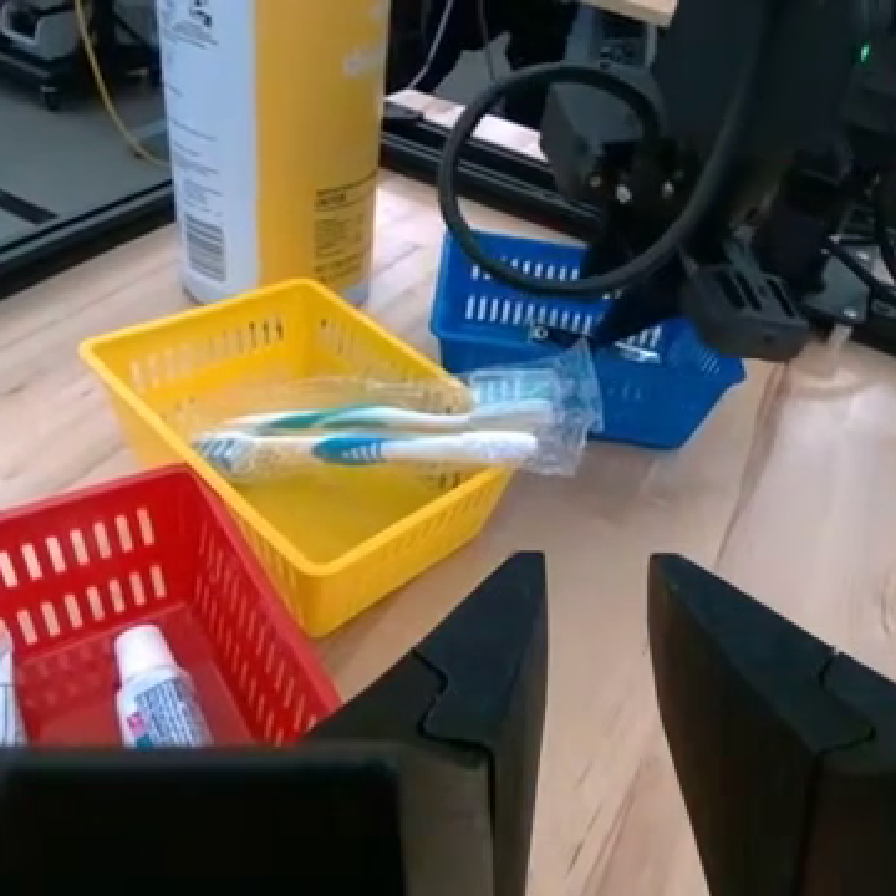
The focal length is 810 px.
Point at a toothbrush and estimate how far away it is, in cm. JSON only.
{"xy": [247, 456], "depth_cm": 33.2}
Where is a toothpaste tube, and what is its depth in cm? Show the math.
Pixel: (158, 705)
Edge pixels: (119, 688), (191, 684)
Apparent size = √((191 − 119)² + (688 − 684)²) = 72 px
Actual size ≈ 2.1 cm
Depth = focal length × actual size / apparent size = 810 × 2.1 / 72 = 23.6 cm
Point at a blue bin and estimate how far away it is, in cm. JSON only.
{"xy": [660, 396], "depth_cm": 38.9}
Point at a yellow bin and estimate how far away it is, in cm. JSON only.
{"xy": [302, 334], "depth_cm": 38.4}
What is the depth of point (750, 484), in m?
0.417
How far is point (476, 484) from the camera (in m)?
0.300
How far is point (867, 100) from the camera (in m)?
0.456
